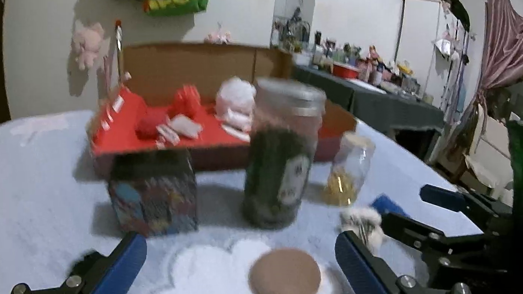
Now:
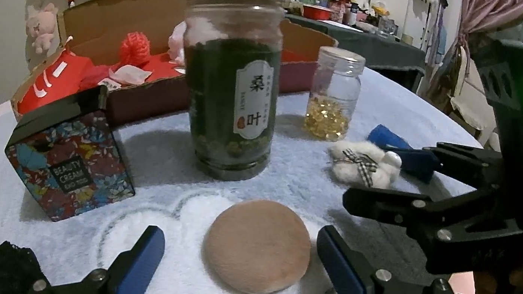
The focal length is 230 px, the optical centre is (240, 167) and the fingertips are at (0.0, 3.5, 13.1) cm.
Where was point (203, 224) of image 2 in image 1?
[249, 259]
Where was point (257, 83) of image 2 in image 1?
[298, 168]
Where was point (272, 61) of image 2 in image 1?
[309, 154]
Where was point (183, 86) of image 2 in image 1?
[237, 153]
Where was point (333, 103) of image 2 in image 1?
[347, 178]
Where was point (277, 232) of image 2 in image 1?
[298, 269]
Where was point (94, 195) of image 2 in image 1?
[167, 227]
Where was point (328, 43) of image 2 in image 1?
[351, 126]
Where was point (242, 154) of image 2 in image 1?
[279, 213]
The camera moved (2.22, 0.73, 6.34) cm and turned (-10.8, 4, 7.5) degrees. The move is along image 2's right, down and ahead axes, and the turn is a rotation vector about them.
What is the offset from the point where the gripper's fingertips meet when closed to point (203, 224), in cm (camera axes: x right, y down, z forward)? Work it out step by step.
Same point in image 1: (249, 259)
Lens distortion: too large to triangulate
Depth ≈ 12.7 cm
Right of the camera = (x - centre x) × depth / focal length = (203 - 240) × 12.7 / 230 = -2.0 cm
Down from the camera = (y - centre y) × depth / focal length = (224 - 167) × 12.7 / 230 = 3.1 cm
Offset = (right, down, depth) - fingertips = (-2.0, 3.1, 12.7) - (0.0, 3.5, 13.1) = (-2.0, -0.4, -0.4) cm
Is that point where the fingertips would close? maybe
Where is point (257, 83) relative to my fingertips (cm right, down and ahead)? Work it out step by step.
Same point in image 1: (298, 168)
Lens distortion: too large to triangulate
Depth ≈ 11.3 cm
Right of the camera ≈ 0.9 cm
Down from the camera ≈ -4.3 cm
Offset = (right, down, depth) - fingertips = (0.9, -4.3, 11.3) - (0.0, 3.5, 13.1) = (0.9, -7.8, -1.8) cm
Is that point where the fingertips would close? no
